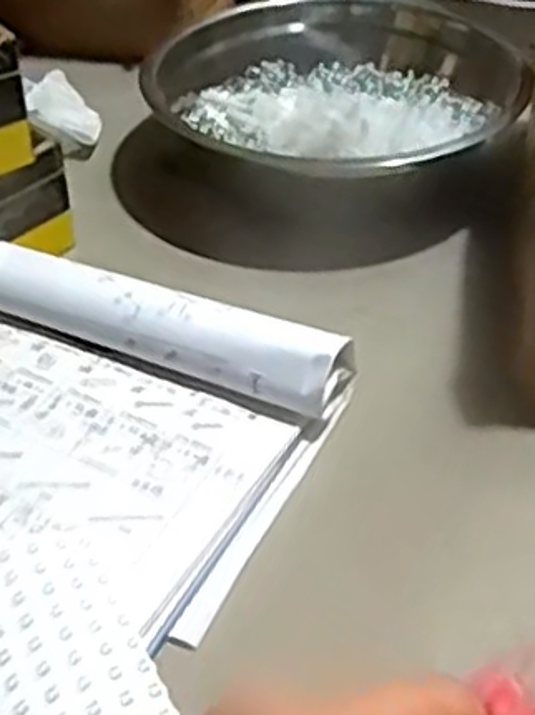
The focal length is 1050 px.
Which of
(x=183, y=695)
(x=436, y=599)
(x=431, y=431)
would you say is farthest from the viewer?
(x=431, y=431)

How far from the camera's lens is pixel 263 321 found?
51.9 centimetres

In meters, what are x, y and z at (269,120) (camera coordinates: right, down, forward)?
(0.001, -0.159, 0.699)

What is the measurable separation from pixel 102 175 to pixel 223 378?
256 mm

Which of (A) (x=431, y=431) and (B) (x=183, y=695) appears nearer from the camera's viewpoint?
(B) (x=183, y=695)

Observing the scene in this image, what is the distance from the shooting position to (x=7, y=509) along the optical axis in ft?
1.558

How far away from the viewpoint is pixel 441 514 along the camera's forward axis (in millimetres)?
491

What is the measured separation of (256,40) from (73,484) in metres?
0.389

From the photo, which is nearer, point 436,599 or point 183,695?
point 183,695

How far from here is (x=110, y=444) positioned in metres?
0.502

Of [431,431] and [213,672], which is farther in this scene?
[431,431]

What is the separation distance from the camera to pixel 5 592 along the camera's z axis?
1.369 feet

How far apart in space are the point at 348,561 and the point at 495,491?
0.271 ft

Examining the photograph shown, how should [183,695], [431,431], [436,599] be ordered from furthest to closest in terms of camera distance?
[431,431] > [436,599] > [183,695]

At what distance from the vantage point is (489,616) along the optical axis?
1.469 feet

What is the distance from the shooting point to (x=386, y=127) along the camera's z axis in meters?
0.637

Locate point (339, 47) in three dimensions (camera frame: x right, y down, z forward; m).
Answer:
(0.049, -0.214, 0.720)

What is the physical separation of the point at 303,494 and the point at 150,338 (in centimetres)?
11.1

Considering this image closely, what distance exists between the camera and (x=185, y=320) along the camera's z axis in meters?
0.526

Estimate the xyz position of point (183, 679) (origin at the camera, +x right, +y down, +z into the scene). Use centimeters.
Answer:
(-3.3, 12.7, 41.8)

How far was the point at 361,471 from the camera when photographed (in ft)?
1.663

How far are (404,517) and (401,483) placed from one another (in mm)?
21

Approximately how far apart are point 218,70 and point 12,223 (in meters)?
0.221
